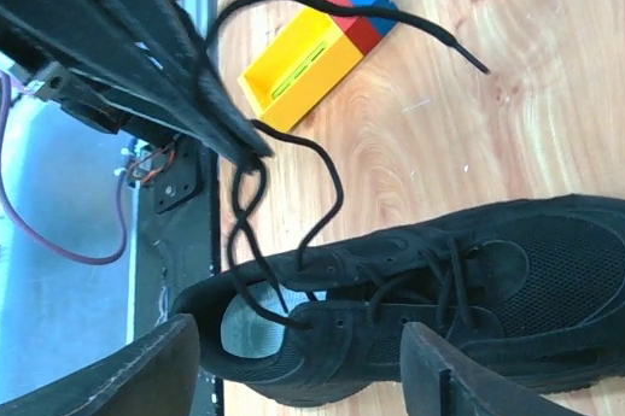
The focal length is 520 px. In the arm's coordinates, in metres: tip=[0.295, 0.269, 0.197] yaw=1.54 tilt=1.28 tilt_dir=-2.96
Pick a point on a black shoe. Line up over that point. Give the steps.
Black shoe: at (552, 283)
Spot straight below the gripper: (501, 386)
Gap right in the picture: about 0.048 m
Gap up in the picture: about 0.034 m
Picture right, in the arm's axes = (cos(yaw), sin(yaw)) = (cos(1.54), sin(1.54)) = (0.031, 1.000)
Picture up, in the arm's axes = (-sin(yaw), cos(yaw)) = (-1.000, 0.031)
Move = gap right * picture right + gap up * picture up = 0.048 * (0.031, 1.000) + 0.034 * (-1.000, 0.031) = (-0.033, 0.049) m
New position = tip + move = (0.295, 0.269) + (-0.033, 0.049) = (0.262, 0.318) m
Distance to move = sqrt((-0.033)^2 + 0.049^2) = 0.059 m
Lined up before moving (within 0.02 m)? 0.059 >= 0.02, so no
